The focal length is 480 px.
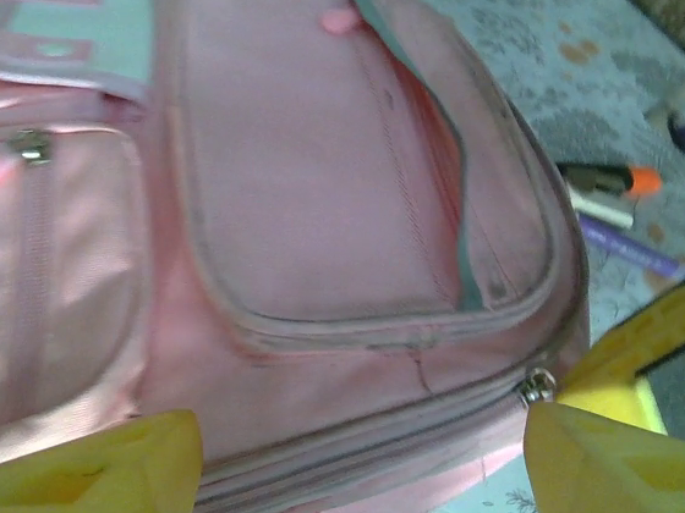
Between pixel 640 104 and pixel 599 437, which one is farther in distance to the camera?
pixel 640 104

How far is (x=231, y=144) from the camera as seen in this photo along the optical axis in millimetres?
192

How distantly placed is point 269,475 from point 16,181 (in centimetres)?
13.5

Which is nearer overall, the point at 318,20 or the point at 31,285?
the point at 31,285

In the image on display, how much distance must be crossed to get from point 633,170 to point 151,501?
0.47 metres

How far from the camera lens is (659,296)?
0.558 ft

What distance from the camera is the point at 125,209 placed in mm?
169

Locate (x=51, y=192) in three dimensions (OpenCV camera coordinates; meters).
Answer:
(-0.102, -0.023, 0.169)

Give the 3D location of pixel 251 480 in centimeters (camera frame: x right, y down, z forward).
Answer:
(-2.6, 6.4, 13.6)

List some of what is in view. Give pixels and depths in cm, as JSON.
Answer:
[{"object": "slider", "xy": [533, 389], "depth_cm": 16.7}]

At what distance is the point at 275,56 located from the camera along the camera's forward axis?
0.744 feet

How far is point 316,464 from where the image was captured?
0.470ft

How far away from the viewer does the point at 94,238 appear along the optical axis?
0.16m

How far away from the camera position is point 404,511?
0.18 m

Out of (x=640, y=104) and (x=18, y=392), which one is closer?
(x=18, y=392)

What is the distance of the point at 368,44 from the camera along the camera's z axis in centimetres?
24.4

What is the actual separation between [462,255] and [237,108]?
0.11 meters

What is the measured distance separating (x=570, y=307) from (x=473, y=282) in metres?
0.04
